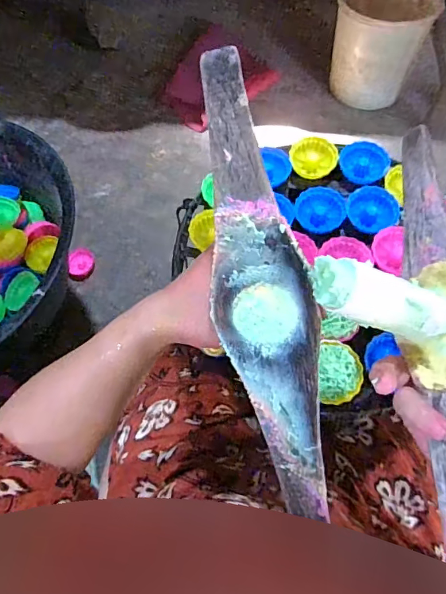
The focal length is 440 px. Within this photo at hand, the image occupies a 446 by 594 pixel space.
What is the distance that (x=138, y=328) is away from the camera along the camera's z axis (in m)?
0.32

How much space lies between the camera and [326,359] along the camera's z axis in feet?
1.49

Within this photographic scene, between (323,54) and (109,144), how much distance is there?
2.092 ft

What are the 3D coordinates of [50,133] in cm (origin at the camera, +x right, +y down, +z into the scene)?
(-45.3, -42.9, 111.5)

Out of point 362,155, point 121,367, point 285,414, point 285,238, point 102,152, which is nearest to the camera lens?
point 285,238

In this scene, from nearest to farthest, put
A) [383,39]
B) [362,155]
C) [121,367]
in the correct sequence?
[121,367]
[362,155]
[383,39]

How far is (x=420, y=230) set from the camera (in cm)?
32.4

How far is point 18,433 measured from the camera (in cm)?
33.6

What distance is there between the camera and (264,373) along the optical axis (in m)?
0.28

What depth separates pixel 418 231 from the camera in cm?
32.5

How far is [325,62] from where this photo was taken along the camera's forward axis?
1.18m

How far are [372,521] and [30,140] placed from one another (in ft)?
2.15

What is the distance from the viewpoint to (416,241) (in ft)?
1.07

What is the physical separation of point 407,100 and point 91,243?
34.78 inches

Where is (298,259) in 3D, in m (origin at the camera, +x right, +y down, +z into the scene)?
(0.044, -0.023, 0.261)

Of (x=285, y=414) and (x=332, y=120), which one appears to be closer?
(x=285, y=414)

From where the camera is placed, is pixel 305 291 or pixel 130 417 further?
pixel 130 417

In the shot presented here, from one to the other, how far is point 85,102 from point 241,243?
115.6 cm

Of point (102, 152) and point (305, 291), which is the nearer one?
point (305, 291)

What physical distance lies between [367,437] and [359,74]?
85.4 centimetres

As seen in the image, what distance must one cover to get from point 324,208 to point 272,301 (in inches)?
12.57

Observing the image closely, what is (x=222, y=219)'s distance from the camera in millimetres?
256

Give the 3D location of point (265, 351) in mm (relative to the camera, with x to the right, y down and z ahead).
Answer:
(26, 32, 278)
